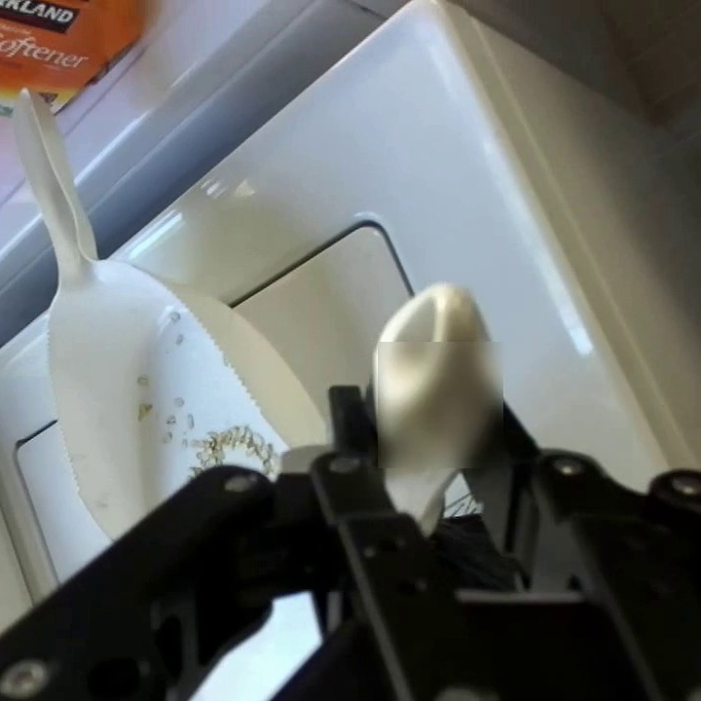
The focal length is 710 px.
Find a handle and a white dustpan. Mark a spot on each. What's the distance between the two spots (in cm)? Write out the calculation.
Handle: at (38, 142), depth ≈ 47.2 cm
White dustpan: at (181, 397), depth ≈ 52.1 cm
Gap across the image ≈ 19.3 cm
Depth gap = 52.1 - 47.2 = 4.9 cm
Straight-line distance = √(gap across the image² + depth gap²) = √(19.3² + 4.9²) = 19.9 cm
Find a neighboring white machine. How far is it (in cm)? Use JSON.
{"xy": [450, 168], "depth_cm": 37.8}
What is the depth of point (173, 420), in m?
0.526
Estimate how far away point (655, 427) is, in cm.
34.3
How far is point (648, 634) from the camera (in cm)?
7.8
